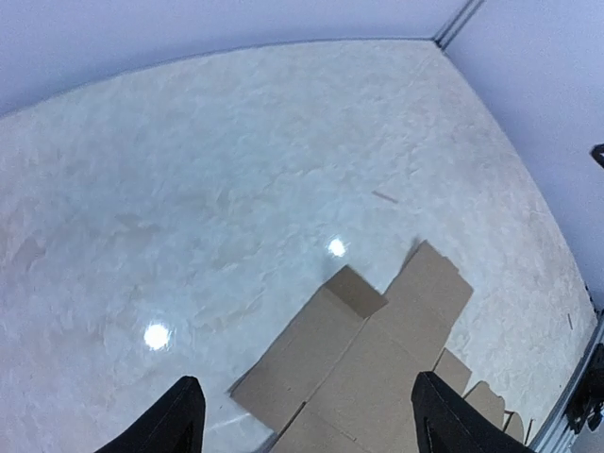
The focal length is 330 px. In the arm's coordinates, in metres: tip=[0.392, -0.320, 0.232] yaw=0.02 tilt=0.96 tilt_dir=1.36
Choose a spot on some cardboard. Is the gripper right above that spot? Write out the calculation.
Cardboard: at (449, 368)
Spot straight below the gripper: (238, 385)
Error right in the image: about 0.241 m
Error up in the image: about 0.005 m
Image right, in the arm's axes = (cos(yaw), sin(yaw)) = (cos(0.02), sin(0.02)) = (1.000, 0.020)
Image up, in the arm's axes = (-sin(yaw), cos(yaw)) = (-0.020, 1.000)
Move = error right * image right + error up * image up = 0.241 * (1.000, 0.020) + 0.005 * (-0.020, 1.000) = (0.241, 0.010) m
New position = tip + move = (0.392, -0.320) + (0.241, 0.010) = (0.633, -0.310) m
Distance to move = sqrt(0.241^2 + 0.010^2) = 0.241 m
Lined up (within 0.02 m)? 0.241 >= 0.02, so no
